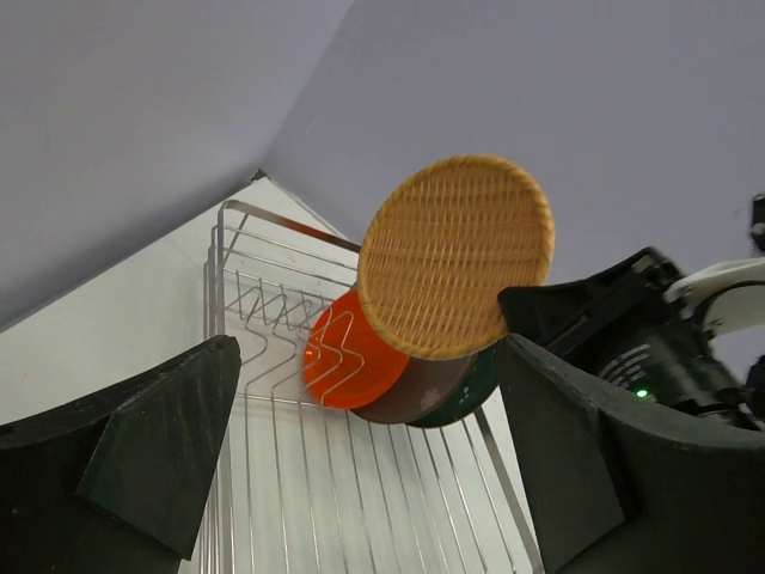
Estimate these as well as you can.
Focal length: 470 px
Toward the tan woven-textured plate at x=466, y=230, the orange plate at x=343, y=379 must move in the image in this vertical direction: up.
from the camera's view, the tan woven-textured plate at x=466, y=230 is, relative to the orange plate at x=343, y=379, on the right.
